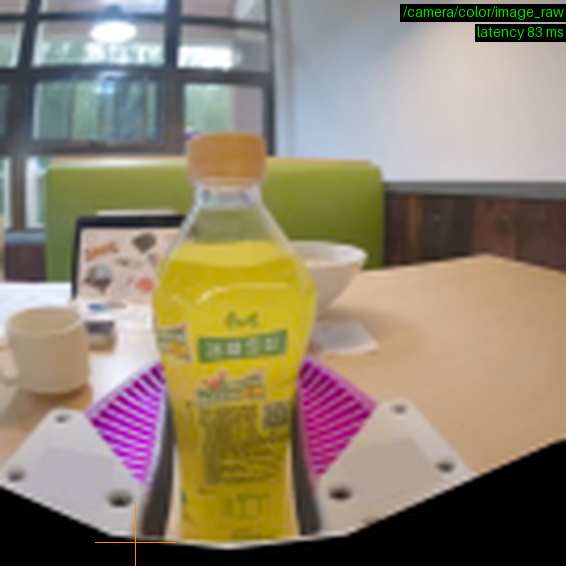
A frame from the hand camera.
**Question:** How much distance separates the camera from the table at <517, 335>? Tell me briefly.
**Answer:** About 1.5 feet.

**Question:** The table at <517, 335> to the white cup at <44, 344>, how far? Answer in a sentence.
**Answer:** That's roughly 1.9 feet.

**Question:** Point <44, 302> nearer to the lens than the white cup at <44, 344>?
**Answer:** no

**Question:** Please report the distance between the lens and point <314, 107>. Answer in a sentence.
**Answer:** The depth is 8.5 feet.

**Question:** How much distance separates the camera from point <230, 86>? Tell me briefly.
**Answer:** Looks like 10.1 feet.

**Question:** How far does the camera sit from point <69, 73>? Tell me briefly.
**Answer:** About 8.0 feet.

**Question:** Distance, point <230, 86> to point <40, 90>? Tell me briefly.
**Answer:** approx 5.9 feet

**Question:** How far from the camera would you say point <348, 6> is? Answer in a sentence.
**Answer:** It's about 6.1 feet away.

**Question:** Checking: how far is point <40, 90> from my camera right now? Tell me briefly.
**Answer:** 7.8 feet.

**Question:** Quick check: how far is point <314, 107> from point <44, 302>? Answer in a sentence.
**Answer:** It's about 8.3 feet.

